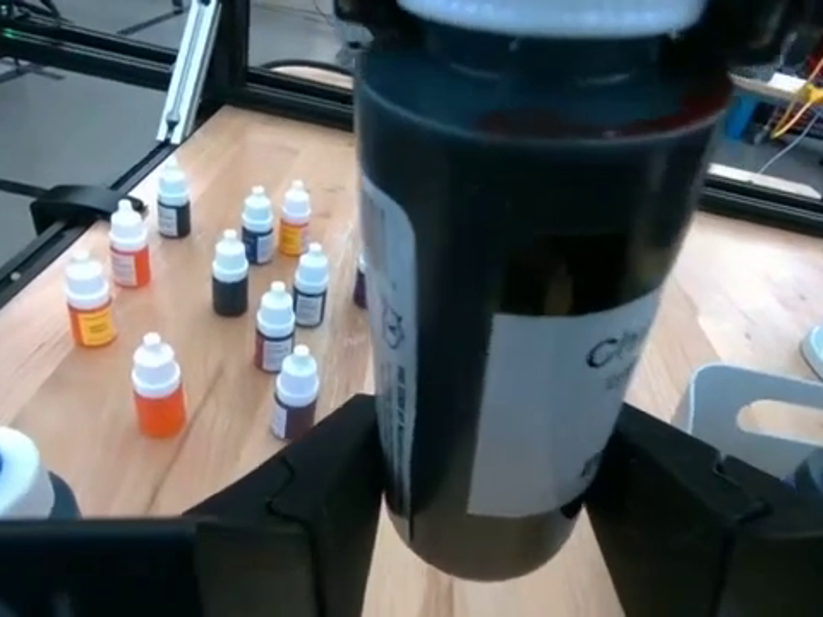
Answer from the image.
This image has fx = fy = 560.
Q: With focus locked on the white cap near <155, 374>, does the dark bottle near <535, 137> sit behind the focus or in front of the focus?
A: In front of the focus.
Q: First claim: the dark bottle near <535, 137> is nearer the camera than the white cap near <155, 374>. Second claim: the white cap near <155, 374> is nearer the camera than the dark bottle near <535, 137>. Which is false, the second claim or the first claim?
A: The second claim.
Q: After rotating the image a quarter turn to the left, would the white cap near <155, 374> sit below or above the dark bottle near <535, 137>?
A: Below.
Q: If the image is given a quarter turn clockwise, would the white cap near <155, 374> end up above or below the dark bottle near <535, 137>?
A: Above.
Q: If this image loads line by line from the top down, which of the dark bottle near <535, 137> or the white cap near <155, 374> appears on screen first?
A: The dark bottle.
